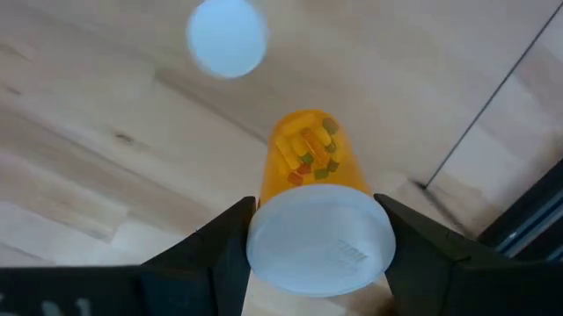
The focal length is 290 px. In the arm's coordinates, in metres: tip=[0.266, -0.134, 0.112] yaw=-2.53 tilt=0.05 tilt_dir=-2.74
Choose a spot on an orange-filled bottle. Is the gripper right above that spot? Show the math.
Orange-filled bottle: at (321, 242)
Spot straight below the gripper: (311, 207)
Offset right in the picture: about -0.001 m
Offset up in the picture: about 0.003 m
Picture right, in the arm's axes = (cos(yaw), sin(yaw)) = (cos(-2.53), sin(-2.53)) = (-0.819, -0.574)
Picture up, in the arm's axes = (-sin(yaw), cos(yaw)) = (0.574, -0.819)
Move = offset right * picture right + offset up * picture up = -0.001 * (-0.819, -0.574) + 0.003 * (0.574, -0.819) = (0.003, -0.002) m
Target = tip + move = (0.266, -0.134) + (0.003, -0.002) = (0.269, -0.136) m
Distance to move = sqrt(0.003^2 + (-0.002)^2) = 0.004 m
Lined up (within 0.02 m)? 0.004 < 0.02, so yes
